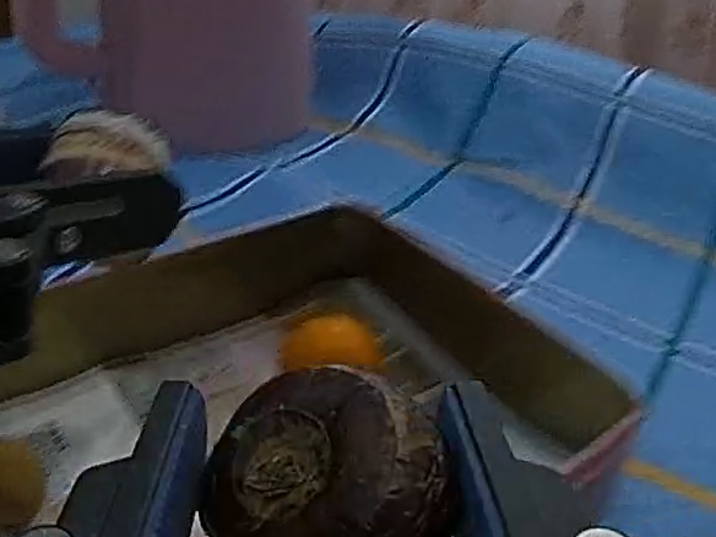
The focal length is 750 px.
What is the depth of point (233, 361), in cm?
27.7
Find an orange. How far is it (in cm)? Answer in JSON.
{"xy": [323, 340], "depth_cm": 24.5}
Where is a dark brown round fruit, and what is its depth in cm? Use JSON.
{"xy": [330, 489], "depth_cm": 9.6}
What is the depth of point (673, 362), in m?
0.283
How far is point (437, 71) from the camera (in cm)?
47.5
